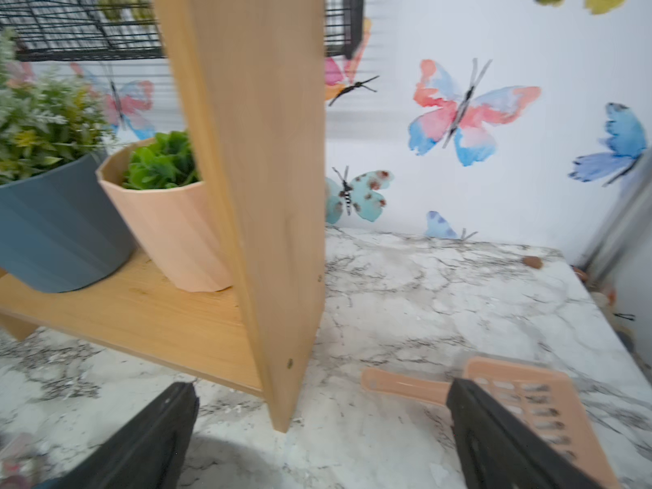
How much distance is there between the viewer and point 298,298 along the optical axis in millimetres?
229

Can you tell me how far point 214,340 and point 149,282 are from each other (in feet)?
0.372

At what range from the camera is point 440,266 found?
0.425 meters

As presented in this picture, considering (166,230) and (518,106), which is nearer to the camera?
(166,230)

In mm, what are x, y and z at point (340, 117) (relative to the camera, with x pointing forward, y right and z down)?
(416, 22, -180)

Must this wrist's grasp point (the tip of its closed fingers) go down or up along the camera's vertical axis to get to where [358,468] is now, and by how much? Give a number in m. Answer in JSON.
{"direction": "down", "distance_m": 0.129}

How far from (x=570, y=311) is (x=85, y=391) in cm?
57.5

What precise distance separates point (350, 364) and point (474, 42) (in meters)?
0.380

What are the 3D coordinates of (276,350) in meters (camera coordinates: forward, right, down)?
(0.191, -0.035, 0.069)

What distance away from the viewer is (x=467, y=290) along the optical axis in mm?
390

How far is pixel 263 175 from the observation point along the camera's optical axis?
0.431ft

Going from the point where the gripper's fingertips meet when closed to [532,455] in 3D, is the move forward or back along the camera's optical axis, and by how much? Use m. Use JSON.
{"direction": "back", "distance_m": 0.035}

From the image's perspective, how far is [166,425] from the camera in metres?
0.084

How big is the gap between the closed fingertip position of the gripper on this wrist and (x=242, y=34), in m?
0.124

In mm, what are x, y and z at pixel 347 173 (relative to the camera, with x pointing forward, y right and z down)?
(466, 35, -112)

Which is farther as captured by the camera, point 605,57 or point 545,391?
point 605,57

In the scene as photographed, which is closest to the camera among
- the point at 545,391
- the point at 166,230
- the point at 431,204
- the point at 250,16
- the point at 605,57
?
the point at 250,16

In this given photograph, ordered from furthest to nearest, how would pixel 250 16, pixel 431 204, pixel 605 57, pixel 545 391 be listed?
pixel 431 204, pixel 605 57, pixel 545 391, pixel 250 16

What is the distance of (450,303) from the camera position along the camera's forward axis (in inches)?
14.64

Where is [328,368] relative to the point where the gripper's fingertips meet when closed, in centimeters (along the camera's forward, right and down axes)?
(20.8, 0.6, 7.7)

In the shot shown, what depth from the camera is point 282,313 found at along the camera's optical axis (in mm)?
192

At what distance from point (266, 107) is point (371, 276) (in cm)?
31.8

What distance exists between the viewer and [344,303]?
0.369 metres

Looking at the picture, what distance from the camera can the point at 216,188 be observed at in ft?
0.344

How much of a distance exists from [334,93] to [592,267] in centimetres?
46.1

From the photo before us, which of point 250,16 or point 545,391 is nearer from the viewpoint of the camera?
point 250,16

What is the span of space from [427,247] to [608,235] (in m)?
0.243
